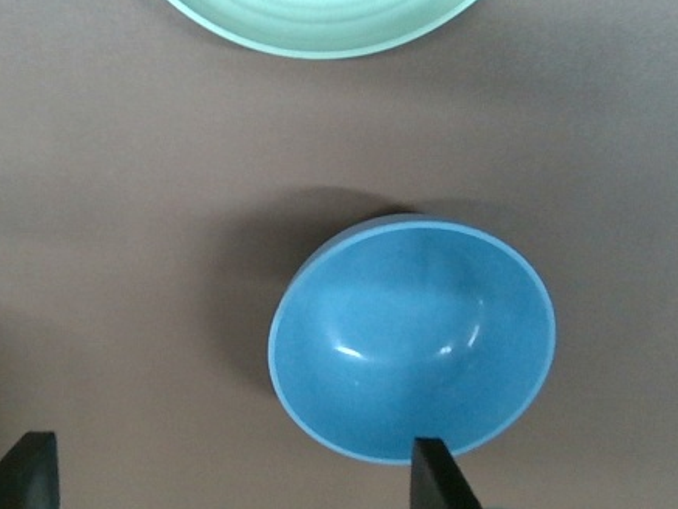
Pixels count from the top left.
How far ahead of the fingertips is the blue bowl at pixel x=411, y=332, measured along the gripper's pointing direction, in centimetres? 16.8
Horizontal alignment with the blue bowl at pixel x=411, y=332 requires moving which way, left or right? right
